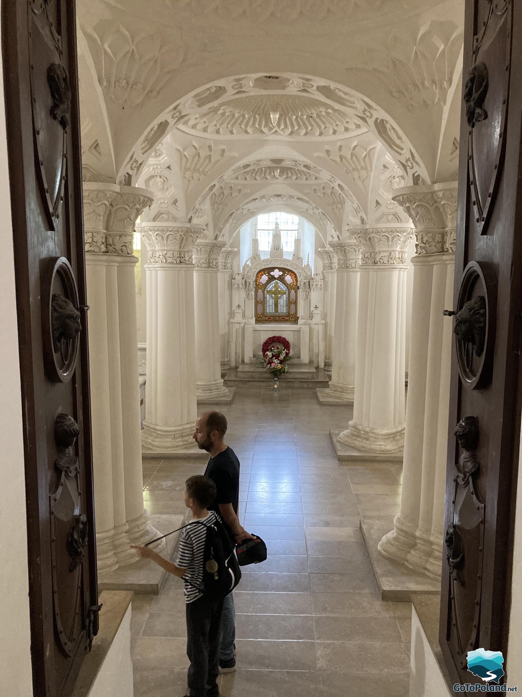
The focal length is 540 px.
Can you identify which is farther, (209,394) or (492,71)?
(209,394)

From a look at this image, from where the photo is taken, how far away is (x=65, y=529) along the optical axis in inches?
83.0

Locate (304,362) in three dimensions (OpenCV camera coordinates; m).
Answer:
(1.53, 0.48, 19.00)

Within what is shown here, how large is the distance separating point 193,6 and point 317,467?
6437mm

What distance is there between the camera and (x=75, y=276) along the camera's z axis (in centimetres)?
234

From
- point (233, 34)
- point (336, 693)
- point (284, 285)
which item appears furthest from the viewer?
point (284, 285)

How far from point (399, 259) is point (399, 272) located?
211 mm

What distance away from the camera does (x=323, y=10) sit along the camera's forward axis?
452 cm

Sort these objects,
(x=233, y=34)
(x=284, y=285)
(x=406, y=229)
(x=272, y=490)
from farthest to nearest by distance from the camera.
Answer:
(x=284, y=285) > (x=406, y=229) > (x=272, y=490) > (x=233, y=34)

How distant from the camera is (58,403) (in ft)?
6.75

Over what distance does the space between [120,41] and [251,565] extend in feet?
16.6

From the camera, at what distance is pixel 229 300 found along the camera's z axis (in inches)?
800

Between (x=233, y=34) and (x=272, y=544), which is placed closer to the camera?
(x=233, y=34)

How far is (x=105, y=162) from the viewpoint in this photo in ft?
16.0

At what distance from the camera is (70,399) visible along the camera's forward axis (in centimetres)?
227

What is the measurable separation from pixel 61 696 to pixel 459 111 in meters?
4.89

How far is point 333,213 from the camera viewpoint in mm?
12992

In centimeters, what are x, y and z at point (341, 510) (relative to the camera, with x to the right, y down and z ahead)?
(102, 206, 691)

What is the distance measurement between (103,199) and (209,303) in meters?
8.18

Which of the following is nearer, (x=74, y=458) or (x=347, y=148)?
(x=74, y=458)

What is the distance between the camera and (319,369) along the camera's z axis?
1870cm

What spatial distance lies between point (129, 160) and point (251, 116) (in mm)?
3673

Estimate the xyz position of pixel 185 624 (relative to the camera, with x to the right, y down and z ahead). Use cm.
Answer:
(-64, 232, 456)
